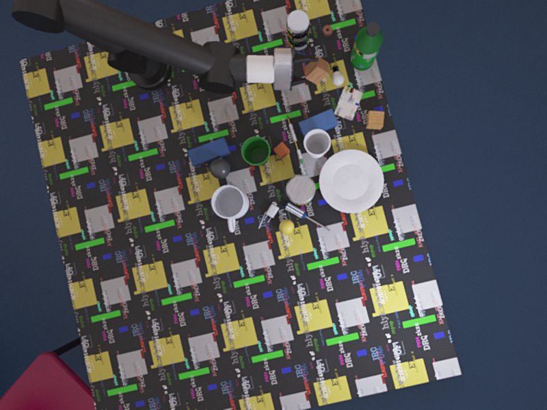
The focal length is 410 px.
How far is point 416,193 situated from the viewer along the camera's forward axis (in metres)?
1.857

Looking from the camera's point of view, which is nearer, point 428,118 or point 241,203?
point 241,203

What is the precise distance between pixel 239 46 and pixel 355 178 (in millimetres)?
500

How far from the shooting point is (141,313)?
45.87 inches

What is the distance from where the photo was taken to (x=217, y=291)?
1.152m

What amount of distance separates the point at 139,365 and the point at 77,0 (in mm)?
925

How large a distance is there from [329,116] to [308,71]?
14.0 cm

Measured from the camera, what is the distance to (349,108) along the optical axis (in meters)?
1.145

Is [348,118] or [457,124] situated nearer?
[348,118]

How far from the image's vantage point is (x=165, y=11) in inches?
77.88

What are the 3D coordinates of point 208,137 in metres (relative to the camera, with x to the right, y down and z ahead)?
(-0.184, -0.193, 1.172)

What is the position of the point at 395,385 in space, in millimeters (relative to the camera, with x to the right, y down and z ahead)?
(328, 484, 1107)

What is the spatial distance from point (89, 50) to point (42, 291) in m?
1.281

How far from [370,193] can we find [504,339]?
1185 mm

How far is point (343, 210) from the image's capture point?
1.119 metres

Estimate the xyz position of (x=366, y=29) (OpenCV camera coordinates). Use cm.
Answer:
(22.3, -42.2, 99.0)

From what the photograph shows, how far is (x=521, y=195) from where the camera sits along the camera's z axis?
1824mm

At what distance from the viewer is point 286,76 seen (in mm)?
1037

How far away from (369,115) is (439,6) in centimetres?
114.5

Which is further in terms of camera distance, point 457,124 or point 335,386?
point 457,124

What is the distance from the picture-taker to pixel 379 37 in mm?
998
